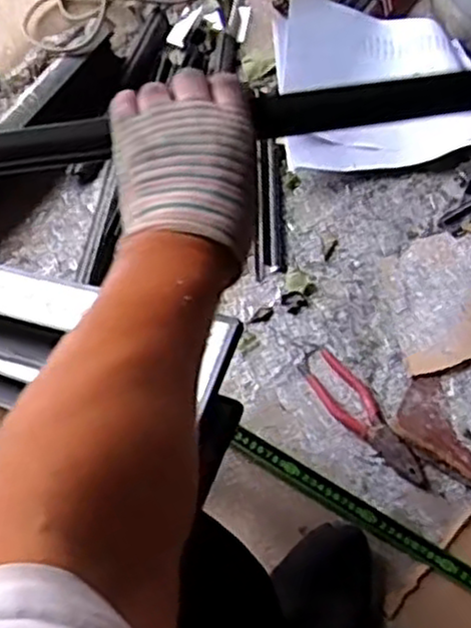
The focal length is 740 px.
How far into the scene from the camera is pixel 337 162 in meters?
0.992

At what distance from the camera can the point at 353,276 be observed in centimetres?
93.7

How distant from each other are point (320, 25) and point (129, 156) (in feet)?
2.009

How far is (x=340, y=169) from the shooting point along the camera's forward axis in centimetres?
98.9

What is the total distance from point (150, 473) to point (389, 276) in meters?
0.660

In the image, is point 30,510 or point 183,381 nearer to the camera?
point 30,510

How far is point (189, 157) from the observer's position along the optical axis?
462 mm

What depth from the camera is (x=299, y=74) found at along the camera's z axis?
96.6cm

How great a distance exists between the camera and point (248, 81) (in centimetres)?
106.6

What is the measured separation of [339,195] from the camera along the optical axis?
98.7 cm

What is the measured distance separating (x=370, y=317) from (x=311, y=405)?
13.4cm

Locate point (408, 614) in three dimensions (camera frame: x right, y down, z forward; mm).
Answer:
(184, 320, 771)

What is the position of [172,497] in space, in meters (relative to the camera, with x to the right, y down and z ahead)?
(-0.028, 0.081, 0.329)

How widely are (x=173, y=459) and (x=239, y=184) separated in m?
0.194

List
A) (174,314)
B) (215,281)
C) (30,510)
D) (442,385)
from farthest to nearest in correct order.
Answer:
(442,385), (215,281), (174,314), (30,510)

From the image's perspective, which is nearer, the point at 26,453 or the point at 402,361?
the point at 26,453

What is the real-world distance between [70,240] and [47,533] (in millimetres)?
757

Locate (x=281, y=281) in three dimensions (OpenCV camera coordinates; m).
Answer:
(0.058, -0.040, 0.935)

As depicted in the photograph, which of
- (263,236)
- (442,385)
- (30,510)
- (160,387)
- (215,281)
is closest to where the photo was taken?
(30,510)

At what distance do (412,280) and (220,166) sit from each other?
513 millimetres

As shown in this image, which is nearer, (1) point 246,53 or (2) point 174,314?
(2) point 174,314

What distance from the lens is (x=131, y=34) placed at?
1077 millimetres

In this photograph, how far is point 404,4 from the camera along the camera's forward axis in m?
1.114
